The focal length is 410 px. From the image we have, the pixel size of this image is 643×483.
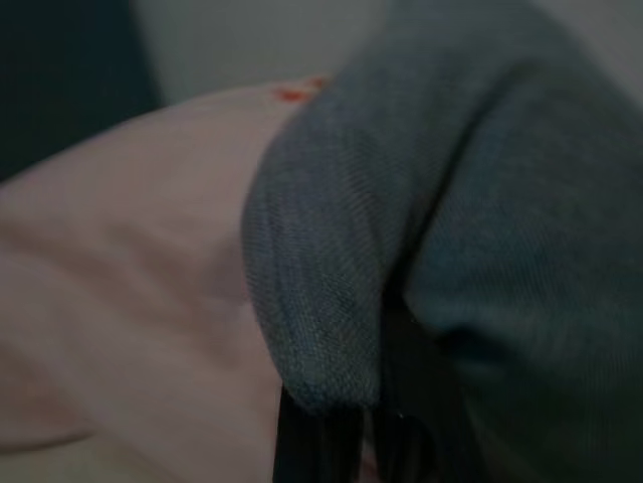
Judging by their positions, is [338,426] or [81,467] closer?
[338,426]

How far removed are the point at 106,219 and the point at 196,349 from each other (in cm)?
10.7

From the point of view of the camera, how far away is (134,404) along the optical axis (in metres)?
0.178

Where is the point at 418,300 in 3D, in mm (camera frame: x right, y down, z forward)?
(22, 15, 94)

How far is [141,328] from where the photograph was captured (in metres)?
0.210

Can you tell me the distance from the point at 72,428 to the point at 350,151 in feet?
0.575

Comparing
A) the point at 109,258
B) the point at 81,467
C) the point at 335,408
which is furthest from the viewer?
the point at 109,258

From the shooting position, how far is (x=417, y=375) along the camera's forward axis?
0.211ft

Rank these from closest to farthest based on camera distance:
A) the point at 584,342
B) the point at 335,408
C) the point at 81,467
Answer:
the point at 335,408 < the point at 584,342 < the point at 81,467

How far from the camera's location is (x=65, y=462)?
0.546ft

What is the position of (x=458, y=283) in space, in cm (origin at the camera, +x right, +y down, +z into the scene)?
(3.1, 1.1, 9.2)

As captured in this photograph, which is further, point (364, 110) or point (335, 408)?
point (364, 110)

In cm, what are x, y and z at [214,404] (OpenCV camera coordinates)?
(-4.6, 7.3, 17.6)

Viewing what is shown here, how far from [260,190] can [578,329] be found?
0.074 metres

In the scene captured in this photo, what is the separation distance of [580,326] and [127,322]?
0.669 ft

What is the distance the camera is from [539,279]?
0.090m

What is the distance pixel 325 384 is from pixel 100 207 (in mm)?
240

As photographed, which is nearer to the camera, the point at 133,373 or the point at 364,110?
the point at 364,110

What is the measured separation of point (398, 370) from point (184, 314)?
0.171 m

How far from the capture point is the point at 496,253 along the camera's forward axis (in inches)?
3.59

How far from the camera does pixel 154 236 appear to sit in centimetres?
22.9

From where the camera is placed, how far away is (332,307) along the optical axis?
66 mm

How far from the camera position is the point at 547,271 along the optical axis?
3.56 inches
